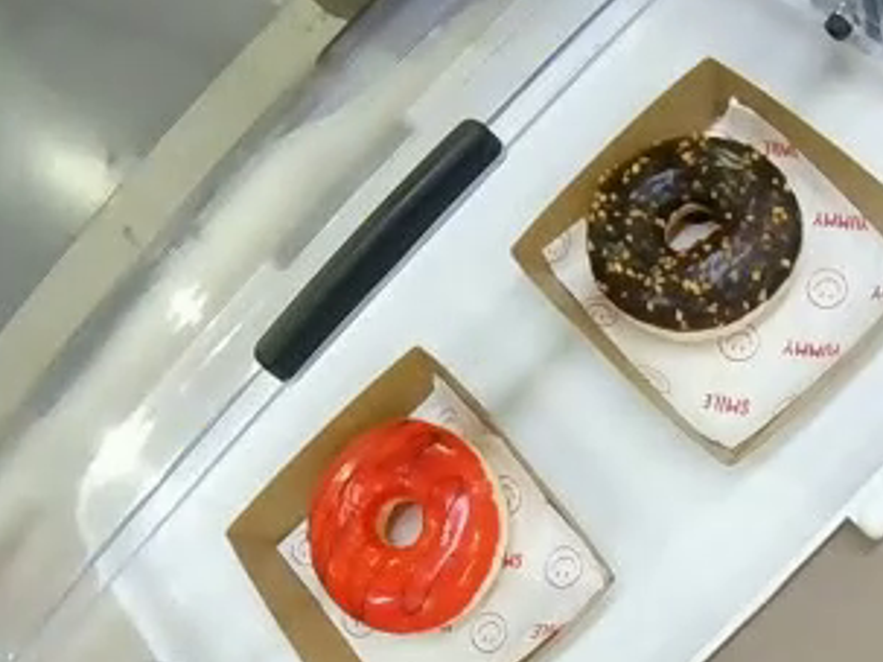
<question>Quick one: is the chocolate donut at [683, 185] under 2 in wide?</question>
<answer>No</answer>
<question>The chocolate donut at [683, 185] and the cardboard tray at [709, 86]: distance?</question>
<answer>2.1 in</answer>
